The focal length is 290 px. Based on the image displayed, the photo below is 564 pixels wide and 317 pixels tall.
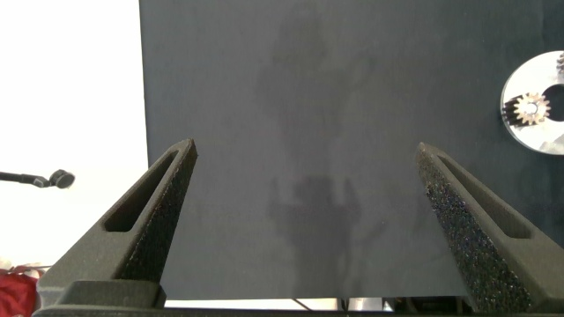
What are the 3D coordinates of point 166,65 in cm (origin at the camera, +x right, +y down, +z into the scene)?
(-18.6, -15.0, 46.2)

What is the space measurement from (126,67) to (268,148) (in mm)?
279

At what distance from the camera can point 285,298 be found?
430 millimetres

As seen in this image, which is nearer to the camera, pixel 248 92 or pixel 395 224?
pixel 395 224

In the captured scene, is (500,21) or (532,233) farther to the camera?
(500,21)

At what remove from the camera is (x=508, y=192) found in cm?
40.1

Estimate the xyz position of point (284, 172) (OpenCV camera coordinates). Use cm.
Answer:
(0.4, 2.1, 43.7)

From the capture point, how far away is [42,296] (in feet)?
0.203

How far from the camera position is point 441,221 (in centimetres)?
10.6

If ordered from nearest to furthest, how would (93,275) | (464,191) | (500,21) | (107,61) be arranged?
(93,275)
(464,191)
(500,21)
(107,61)

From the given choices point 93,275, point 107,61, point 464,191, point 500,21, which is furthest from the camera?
point 107,61

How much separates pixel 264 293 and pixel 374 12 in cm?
45.8

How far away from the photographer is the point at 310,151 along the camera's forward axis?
43.4 centimetres

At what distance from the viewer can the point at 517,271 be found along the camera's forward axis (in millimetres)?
68

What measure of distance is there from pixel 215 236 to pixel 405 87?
1.202 feet

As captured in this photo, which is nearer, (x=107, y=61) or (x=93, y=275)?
(x=93, y=275)

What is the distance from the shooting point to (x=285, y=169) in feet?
1.433

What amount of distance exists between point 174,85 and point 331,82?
25.1cm

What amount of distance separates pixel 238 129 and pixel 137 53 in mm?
217

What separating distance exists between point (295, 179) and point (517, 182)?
314 millimetres

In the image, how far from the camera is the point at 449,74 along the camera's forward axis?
0.415 meters

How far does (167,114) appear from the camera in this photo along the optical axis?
0.459 metres

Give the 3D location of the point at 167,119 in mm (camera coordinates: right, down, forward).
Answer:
(-183, -63, 459)
